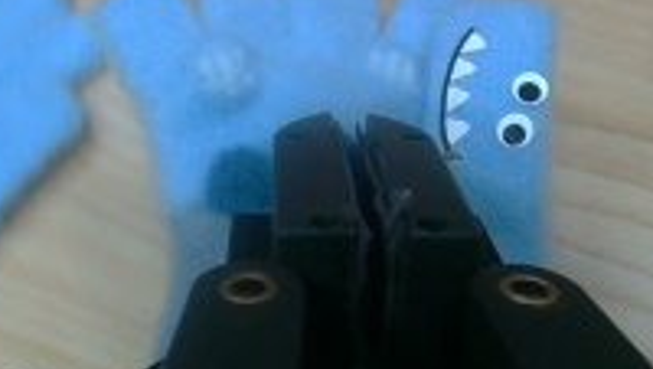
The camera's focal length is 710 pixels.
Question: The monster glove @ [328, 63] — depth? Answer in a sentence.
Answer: In this image, the depth of the monster glove @ [328, 63] is roughly 0.116 meters.

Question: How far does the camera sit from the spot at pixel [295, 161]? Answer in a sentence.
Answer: The camera sees the spot at pixel [295, 161] at a depth of 0.088 meters.

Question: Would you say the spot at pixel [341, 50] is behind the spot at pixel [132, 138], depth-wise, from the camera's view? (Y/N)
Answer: N

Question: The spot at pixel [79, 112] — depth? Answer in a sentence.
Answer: The z-distance from the camera to the spot at pixel [79, 112] is 0.172 meters.

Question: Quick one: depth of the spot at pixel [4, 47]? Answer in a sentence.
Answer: Relative to the camera, the spot at pixel [4, 47] sits at a depth of 0.180 meters.

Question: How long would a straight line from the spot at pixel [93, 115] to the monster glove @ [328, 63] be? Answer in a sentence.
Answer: The estimated distance from the monster glove @ [328, 63] to the spot at pixel [93, 115] is 0.085 meters.

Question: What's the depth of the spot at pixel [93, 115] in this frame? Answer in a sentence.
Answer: Seen from the camera, the spot at pixel [93, 115] lies at a depth of 0.176 meters.

